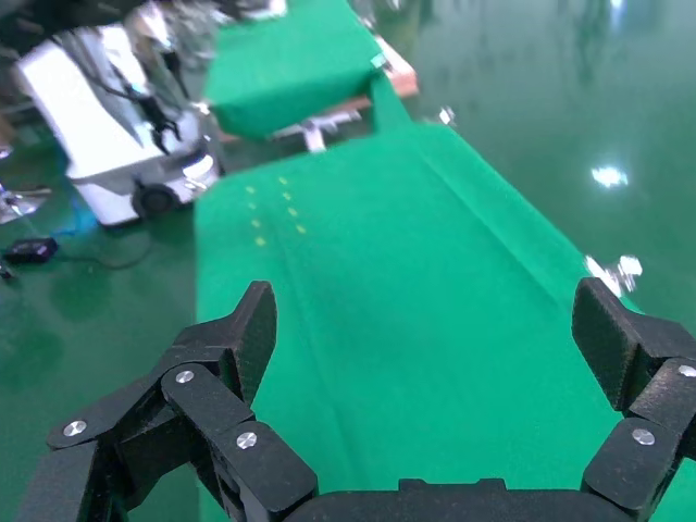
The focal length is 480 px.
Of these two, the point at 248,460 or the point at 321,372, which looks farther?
the point at 321,372

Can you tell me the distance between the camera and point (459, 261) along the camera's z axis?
2.263ft

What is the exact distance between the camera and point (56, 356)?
154.3 centimetres

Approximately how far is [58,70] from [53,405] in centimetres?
110.2

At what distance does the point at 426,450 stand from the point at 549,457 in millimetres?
126

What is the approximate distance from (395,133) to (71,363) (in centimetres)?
120.6

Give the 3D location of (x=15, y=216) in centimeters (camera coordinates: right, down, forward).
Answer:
(-145.4, -19.3, 223.4)

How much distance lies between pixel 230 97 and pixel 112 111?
0.70 meters

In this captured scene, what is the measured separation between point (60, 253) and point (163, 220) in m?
0.41

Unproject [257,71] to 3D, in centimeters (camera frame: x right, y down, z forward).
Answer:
(-26.6, -56.7, 145.2)

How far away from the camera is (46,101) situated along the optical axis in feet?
5.71

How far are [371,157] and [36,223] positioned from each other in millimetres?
1834

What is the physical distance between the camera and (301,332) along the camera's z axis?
66.8 cm

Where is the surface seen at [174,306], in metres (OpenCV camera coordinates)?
(-0.554, 0.146, 1.590)

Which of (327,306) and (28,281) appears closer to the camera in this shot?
(327,306)

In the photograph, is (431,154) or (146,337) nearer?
(431,154)

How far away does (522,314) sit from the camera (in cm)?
59.2

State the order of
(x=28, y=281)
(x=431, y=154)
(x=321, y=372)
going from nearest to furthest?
(x=321, y=372)
(x=431, y=154)
(x=28, y=281)

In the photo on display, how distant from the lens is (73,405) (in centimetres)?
138.5

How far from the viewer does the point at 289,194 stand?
0.94m

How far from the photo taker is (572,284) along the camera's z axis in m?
0.61

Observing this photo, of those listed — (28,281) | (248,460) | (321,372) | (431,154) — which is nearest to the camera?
(248,460)

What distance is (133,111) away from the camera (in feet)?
6.00
